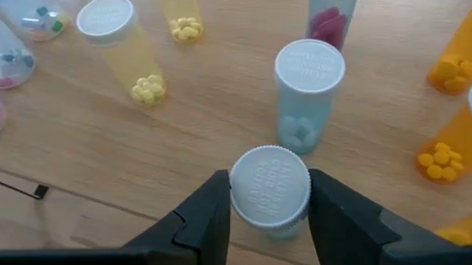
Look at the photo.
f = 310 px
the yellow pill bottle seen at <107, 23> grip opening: 0.023 metres
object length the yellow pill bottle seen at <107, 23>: 0.065 metres
